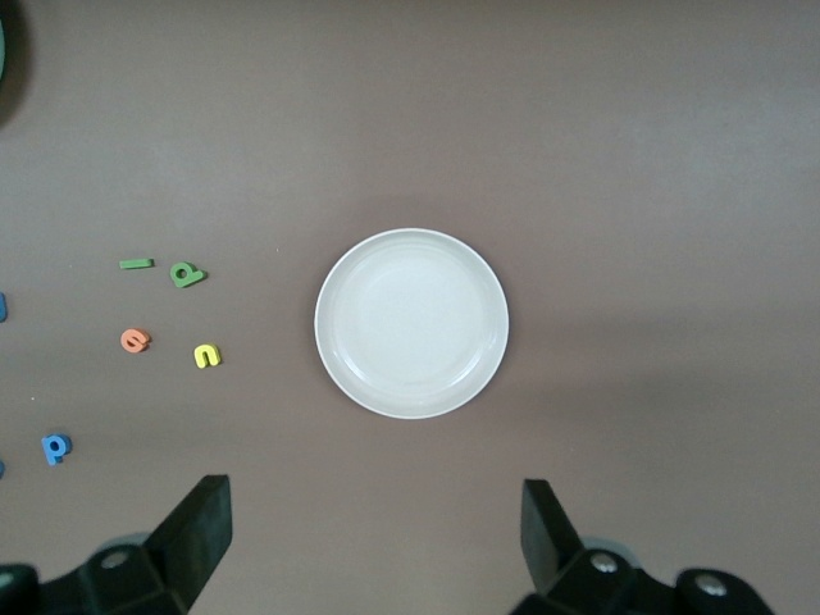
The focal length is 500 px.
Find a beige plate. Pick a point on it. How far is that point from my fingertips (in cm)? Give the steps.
Where the fingertips would meet: at (380, 490), depth ≈ 16.4 cm
Beige plate: at (411, 323), depth ≈ 52.7 cm
Ahead = object depth - fingertip depth = 52.7 - 16.4 = 36.3 cm
Right of the fingertips ≈ 0.9 cm
Down from the fingertips ≈ -4.5 cm
Total distance = sqrt(ahead^2 + right^2 + down^2) = sqrt(36.3^2 + 0.9^2 + (-4.5)^2) = 36.6 cm
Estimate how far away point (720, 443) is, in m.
0.55
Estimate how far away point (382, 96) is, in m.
0.50
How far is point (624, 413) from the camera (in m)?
0.55
